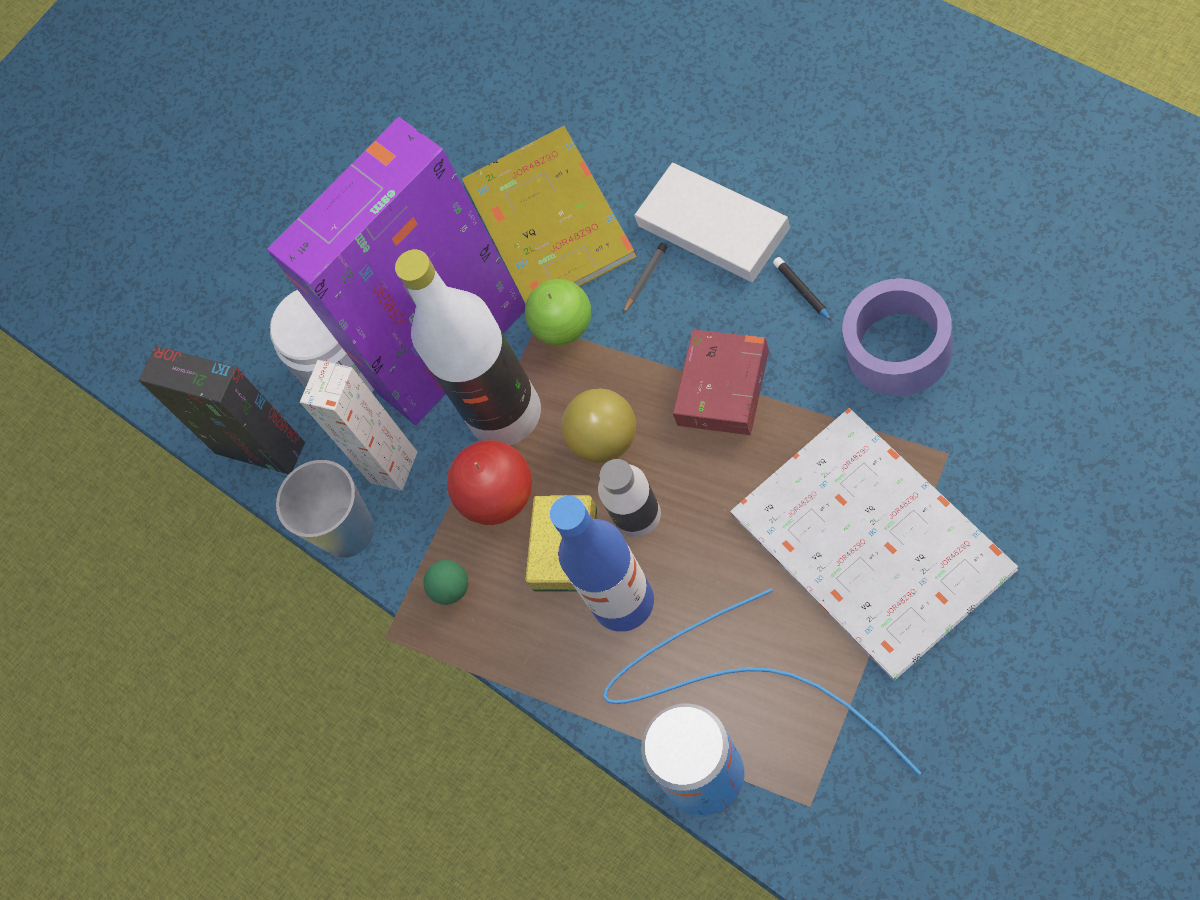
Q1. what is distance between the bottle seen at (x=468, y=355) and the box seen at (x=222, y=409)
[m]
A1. approximately 0.25 metres

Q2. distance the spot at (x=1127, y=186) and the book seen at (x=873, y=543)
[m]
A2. approximately 0.45 metres

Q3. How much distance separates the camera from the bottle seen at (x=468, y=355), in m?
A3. approximately 1.53 metres

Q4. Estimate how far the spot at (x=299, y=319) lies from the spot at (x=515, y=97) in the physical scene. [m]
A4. approximately 0.38 metres

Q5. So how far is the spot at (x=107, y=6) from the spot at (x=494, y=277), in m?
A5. approximately 0.72 metres

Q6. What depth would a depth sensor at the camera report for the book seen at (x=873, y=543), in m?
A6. approximately 1.57 metres

